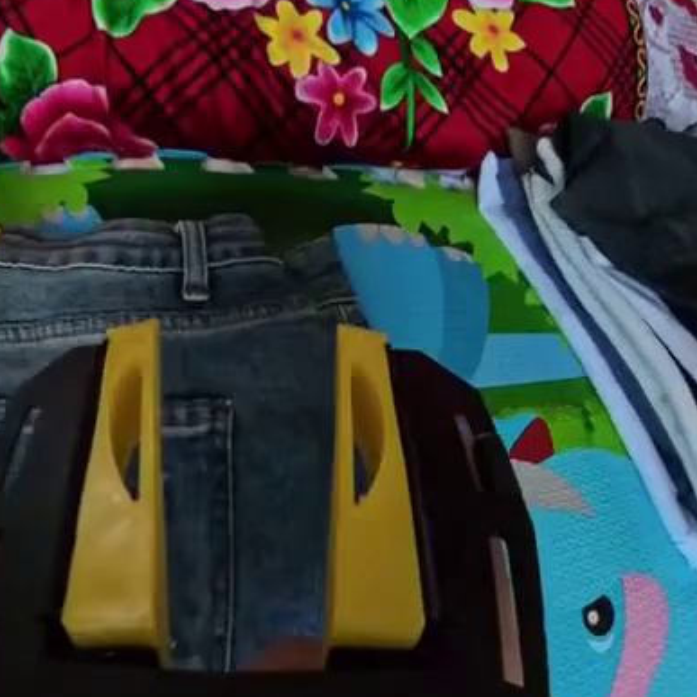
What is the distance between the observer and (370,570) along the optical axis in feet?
0.227

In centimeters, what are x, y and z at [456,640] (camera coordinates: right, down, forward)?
(1.6, 3.9, 6.3)

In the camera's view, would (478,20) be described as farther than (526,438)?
Yes

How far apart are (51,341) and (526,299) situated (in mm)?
399

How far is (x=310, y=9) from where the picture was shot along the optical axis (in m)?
0.408

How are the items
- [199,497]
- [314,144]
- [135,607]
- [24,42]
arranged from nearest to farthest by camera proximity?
[135,607], [199,497], [24,42], [314,144]

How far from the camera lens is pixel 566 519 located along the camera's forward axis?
350 millimetres

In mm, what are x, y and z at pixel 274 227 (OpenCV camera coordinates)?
(-62, -104, 424)

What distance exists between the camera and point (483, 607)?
0.067 meters

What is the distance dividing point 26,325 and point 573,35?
61.4cm

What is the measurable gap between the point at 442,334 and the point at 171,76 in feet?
1.011

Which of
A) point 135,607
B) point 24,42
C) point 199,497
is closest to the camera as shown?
point 135,607

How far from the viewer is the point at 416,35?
1.479 ft

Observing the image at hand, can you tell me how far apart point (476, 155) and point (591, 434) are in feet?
0.982

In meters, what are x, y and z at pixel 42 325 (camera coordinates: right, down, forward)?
(-0.179, -0.013, 0.261)

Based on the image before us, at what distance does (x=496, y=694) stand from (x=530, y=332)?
42.2cm

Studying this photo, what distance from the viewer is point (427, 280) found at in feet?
1.448

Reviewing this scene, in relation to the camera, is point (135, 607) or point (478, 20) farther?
point (478, 20)

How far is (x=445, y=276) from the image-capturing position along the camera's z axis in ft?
1.481

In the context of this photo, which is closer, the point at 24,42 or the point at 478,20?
the point at 24,42

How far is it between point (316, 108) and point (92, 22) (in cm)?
20.9

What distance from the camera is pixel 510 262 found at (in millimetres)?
489

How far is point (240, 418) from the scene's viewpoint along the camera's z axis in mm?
266
